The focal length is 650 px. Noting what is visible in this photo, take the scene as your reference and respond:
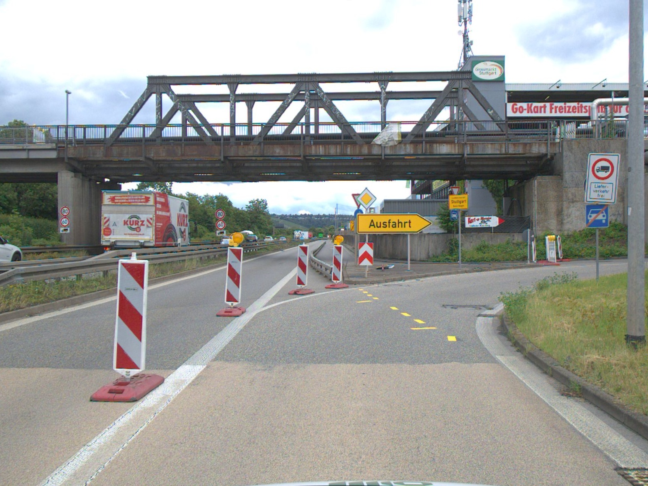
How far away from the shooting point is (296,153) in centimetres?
4072

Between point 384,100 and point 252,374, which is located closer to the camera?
point 252,374

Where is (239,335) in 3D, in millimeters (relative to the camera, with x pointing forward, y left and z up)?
(10244, 1310, -1380)

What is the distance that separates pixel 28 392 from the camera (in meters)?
6.59

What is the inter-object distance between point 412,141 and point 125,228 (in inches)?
877

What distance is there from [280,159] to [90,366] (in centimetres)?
3499

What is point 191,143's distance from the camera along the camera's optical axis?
46.8 meters

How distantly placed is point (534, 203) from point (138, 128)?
24892 millimetres

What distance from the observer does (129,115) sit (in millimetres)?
44285

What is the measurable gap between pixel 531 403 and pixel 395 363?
2171 mm

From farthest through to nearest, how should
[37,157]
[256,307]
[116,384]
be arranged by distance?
[37,157], [256,307], [116,384]

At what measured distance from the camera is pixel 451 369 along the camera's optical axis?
7.67 m

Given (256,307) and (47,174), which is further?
(47,174)

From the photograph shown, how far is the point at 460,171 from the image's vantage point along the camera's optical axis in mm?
41991

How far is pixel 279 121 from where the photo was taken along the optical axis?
4330 cm

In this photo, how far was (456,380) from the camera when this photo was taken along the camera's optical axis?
23.2ft

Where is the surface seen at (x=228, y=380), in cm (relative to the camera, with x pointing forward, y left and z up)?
(706, 102, -141)

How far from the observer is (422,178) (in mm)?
47576

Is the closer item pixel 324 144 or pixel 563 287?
pixel 563 287

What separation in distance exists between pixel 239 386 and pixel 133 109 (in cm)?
4043

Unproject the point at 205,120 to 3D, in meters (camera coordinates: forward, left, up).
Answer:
(49.49, 8.87, 8.82)

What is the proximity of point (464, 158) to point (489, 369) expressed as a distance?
33.7 meters

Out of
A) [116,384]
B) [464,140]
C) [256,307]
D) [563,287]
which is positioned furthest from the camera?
[464,140]
